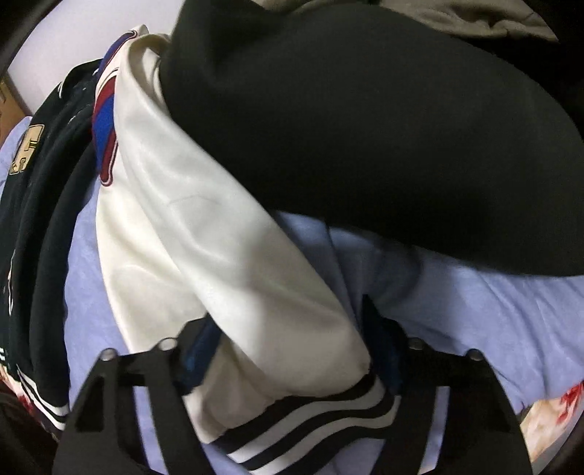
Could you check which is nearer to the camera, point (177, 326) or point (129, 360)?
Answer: point (129, 360)
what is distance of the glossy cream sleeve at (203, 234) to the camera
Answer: approximately 8 centimeters
